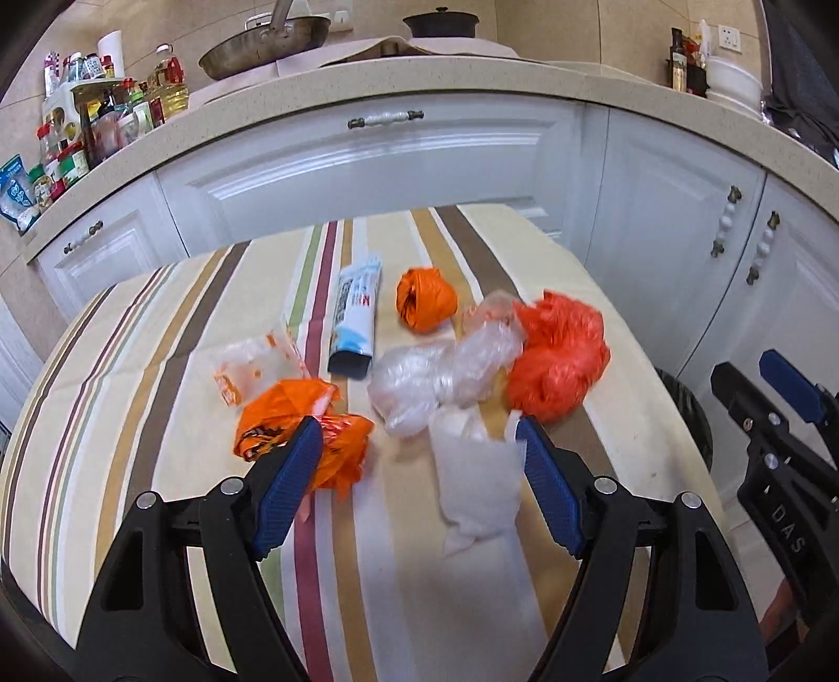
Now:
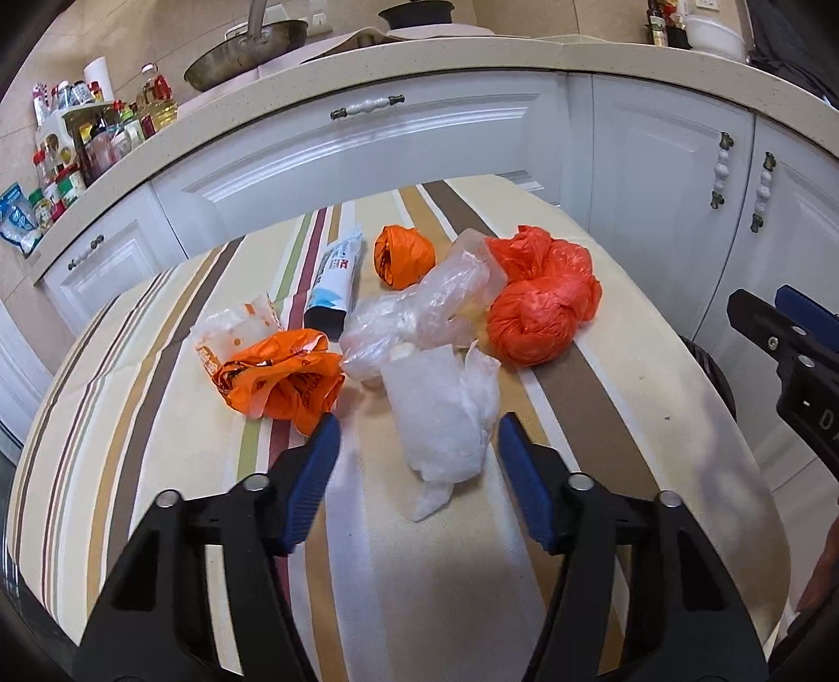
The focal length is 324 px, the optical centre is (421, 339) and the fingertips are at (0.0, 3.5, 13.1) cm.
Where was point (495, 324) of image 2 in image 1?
[515, 386]
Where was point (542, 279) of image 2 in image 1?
[563, 349]
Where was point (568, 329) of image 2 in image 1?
[580, 396]
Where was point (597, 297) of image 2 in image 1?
[605, 362]
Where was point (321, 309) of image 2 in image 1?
[349, 353]
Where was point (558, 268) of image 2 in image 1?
[575, 335]
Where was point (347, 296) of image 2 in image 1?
[371, 337]
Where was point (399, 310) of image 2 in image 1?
[436, 374]
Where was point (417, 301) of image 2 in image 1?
[455, 368]
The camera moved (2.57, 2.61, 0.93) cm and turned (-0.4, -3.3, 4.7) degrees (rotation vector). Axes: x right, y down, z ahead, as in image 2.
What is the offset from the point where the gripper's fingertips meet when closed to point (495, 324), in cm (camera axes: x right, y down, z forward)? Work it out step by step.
In image 1: (515, 386)
Lens distortion: small
Without the rotation = (515, 386) rotated by (0.4, 3.3, -4.7) degrees = (539, 376)
Parallax in y = 376 - 324 = 52 px
Pixels from centre = 376 - 339 = 37 px
Depth = (focal length * move down - pixels from centre * move ahead) / parallax = (324 * 2.61 - 37 * 0.93) / 52 = (845.64 - 34.41) / 52 = 811.23 / 52 = 15.6 cm
Right of the camera = (x - centre x) * depth / focal length = (495 - 421) * 15.6 / 324 = 3.6 cm
Down from the camera = (y - centre y) * depth / focal length = (324 - 339) * 15.6 / 324 = -0.7 cm
From the fingertips = (right, down, depth) - fingertips = (3.6, -0.7, 15.6) - (0.0, 3.5, 13.1) = (3.6, -4.2, 2.5) cm
Would the fingertips close on that exact spot? no
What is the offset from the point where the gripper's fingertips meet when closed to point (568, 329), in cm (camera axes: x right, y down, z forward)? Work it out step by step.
In image 1: (580, 396)
Lens distortion: too large to triangulate
Depth by eye ≈ 13.8 cm
Right of the camera ≈ 6.8 cm
Down from the camera ≈ -0.4 cm
From the fingertips = (right, down, depth) - fingertips = (6.8, -0.4, 13.8) - (0.0, 3.5, 13.1) = (6.8, -3.9, 0.7) cm
Would the fingertips close on that exact spot? no
